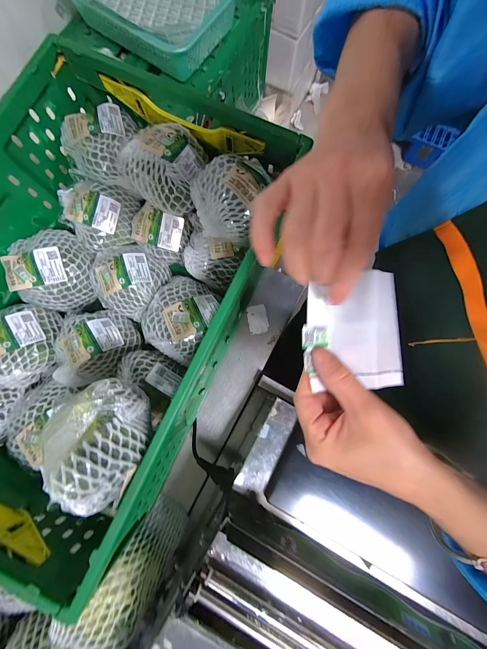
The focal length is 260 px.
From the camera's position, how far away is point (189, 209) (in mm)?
400

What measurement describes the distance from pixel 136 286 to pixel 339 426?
35.6 cm

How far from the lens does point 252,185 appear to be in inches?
12.83

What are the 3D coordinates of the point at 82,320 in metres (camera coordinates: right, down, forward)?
(-0.246, -0.005, 0.396)

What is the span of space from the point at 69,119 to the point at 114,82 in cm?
9.0

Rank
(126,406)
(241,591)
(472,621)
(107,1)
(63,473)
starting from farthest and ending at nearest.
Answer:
1. (107,1)
2. (472,621)
3. (241,591)
4. (126,406)
5. (63,473)

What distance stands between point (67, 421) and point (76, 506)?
0.248 feet

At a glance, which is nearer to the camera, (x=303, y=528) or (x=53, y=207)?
(x=303, y=528)

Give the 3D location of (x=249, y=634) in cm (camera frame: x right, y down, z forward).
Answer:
(0.7, 34.8, 29.0)

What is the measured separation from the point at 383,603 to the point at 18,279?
68.4 cm

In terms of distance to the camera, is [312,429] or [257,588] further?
[257,588]

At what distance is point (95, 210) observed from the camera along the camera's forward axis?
423 mm

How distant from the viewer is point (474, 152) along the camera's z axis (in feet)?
0.587

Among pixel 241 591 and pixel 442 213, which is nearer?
pixel 442 213

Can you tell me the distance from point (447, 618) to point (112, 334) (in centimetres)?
60.8

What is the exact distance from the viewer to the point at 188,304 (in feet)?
1.299

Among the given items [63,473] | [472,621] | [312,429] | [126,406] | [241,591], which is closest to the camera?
[312,429]

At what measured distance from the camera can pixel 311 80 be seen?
133.4 cm

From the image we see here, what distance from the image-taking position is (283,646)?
0.293m

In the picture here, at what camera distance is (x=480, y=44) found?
174mm

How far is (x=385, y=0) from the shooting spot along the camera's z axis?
0.636ft

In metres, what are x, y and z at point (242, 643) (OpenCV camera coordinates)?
(-0.001, 0.349, 0.283)

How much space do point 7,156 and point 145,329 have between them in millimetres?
300
